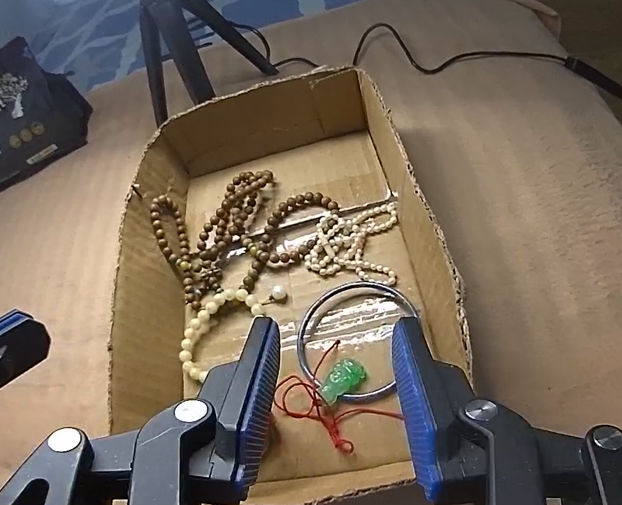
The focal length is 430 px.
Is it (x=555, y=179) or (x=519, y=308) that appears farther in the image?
(x=555, y=179)

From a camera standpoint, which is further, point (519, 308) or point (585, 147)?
point (585, 147)

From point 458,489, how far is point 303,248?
214 mm

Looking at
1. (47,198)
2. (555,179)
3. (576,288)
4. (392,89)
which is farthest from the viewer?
(47,198)

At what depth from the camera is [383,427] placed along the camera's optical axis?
0.681ft

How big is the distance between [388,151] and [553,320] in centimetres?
14.2

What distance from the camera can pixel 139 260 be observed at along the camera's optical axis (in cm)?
25.6

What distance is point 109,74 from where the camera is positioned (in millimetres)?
530

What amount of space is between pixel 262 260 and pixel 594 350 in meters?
0.210

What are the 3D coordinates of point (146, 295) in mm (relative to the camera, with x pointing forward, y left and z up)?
(251, 101, -27)

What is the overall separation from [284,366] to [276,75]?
0.941 feet

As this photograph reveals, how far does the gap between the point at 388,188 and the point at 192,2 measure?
21.3 cm

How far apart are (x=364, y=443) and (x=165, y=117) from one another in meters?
0.339

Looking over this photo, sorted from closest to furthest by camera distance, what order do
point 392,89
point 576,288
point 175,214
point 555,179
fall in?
1. point 576,288
2. point 555,179
3. point 175,214
4. point 392,89

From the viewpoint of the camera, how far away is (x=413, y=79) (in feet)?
1.123

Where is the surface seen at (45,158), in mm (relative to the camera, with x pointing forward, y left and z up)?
(428, 315, 103)

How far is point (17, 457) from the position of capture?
0.255 meters

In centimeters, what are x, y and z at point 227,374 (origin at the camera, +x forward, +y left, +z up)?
(9.7, 2.0, -2.9)

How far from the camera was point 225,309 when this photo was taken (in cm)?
27.2

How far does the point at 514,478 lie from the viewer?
0.194 ft

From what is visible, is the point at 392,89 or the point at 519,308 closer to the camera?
the point at 519,308

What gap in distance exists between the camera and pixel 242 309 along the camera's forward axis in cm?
26.9

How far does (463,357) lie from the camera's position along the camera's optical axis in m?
0.172
